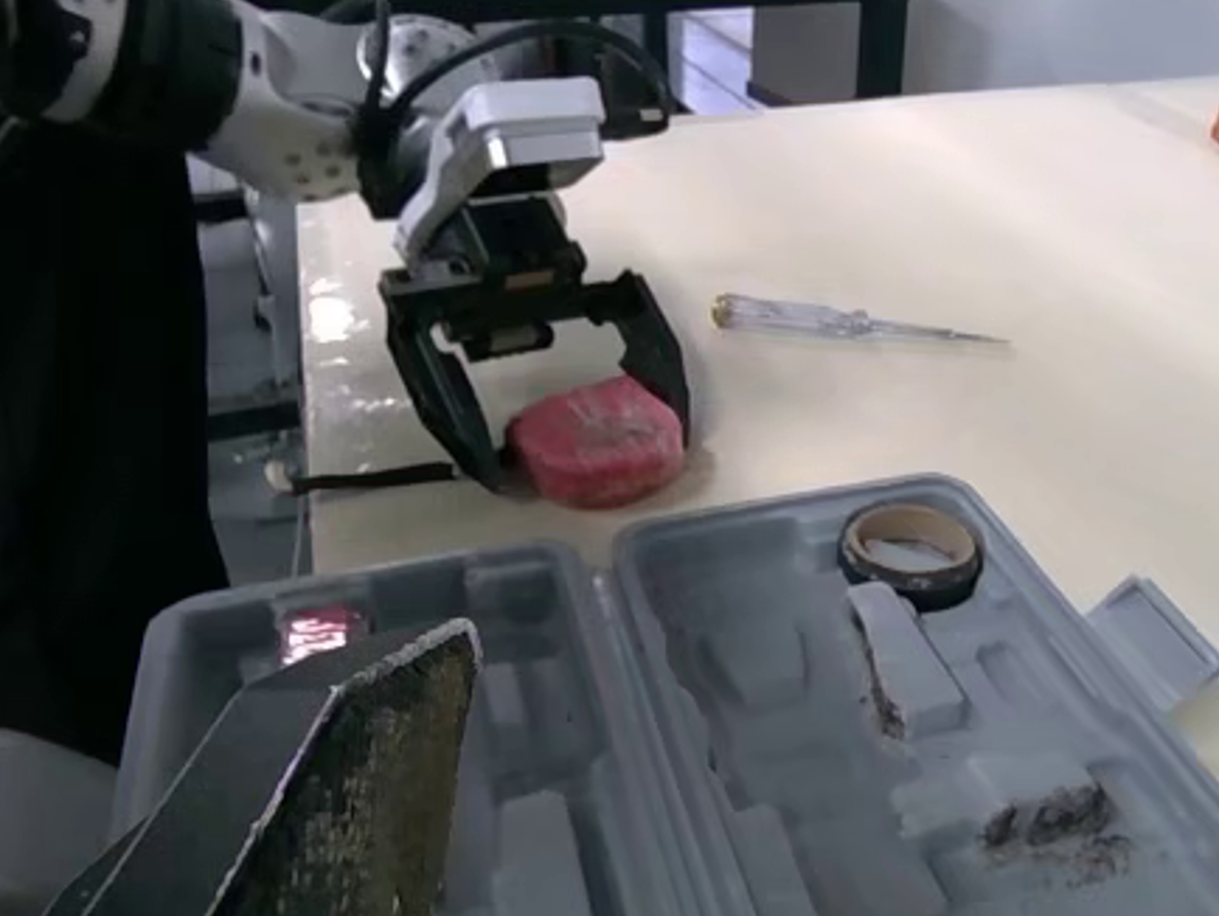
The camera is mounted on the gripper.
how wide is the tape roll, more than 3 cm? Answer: yep
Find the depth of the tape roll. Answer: It's roughly 34.0 cm from the lens.
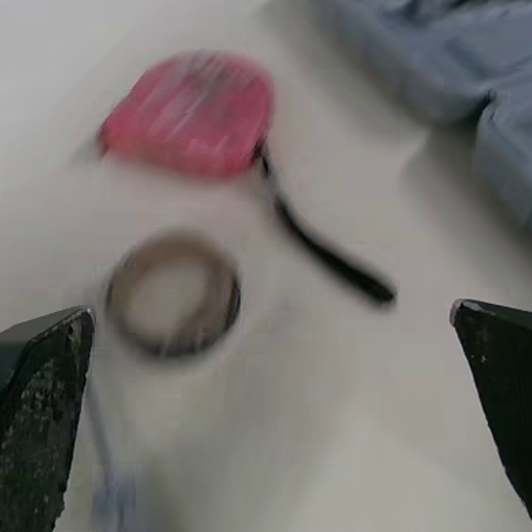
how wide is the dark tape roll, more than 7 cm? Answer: nope
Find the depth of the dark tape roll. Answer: It's roughly 15.6 cm from the lens.
